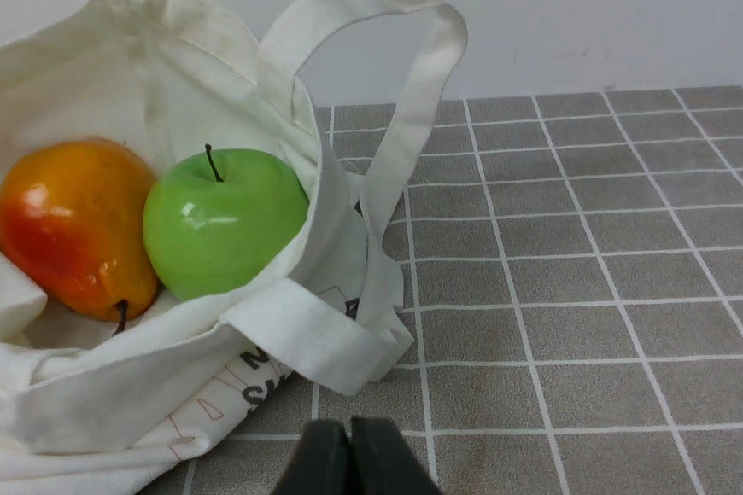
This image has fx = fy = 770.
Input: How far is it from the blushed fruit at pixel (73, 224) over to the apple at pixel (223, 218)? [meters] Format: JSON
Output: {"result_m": 0.071}
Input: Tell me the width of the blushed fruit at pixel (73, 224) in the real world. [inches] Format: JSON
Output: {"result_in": 3.4}
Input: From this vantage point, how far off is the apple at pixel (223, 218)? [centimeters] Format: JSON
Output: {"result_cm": 32.5}
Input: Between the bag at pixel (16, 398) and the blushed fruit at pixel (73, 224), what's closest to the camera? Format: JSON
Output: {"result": "bag"}
